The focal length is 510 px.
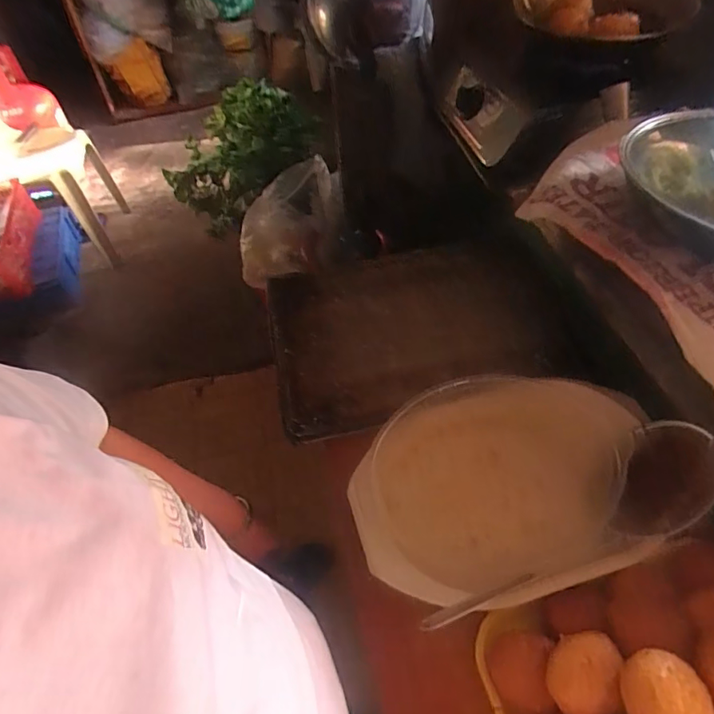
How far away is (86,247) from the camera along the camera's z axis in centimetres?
203.8

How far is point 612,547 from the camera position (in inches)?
21.04

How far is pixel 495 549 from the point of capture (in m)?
0.561

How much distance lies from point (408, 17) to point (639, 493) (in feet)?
4.131

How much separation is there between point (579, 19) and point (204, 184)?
1.323 metres

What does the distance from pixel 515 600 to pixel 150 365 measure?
205.7 centimetres

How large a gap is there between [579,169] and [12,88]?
2.326 metres

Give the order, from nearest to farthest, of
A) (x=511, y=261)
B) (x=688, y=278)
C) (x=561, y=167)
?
(x=688, y=278) → (x=561, y=167) → (x=511, y=261)

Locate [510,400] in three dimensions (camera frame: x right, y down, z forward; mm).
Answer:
(206, 58, 683)

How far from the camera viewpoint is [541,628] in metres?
0.502

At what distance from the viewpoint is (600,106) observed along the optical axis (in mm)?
748

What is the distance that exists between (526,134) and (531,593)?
26.65 inches

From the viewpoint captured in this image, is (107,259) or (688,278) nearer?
(688,278)

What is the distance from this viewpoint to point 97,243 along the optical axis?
80.77 inches

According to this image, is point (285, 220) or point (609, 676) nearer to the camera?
point (609, 676)

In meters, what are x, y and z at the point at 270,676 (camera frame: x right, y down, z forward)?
(-0.055, 0.202, 0.323)

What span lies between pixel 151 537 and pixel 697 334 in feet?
1.734

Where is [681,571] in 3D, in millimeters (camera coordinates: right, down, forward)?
(334, 221, 524)

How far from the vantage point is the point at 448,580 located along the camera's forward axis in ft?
1.752

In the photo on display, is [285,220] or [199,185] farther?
[199,185]

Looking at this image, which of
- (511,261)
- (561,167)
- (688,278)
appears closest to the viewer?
(688,278)

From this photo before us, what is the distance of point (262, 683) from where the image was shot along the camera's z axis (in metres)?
0.311

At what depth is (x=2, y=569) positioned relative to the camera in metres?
0.205
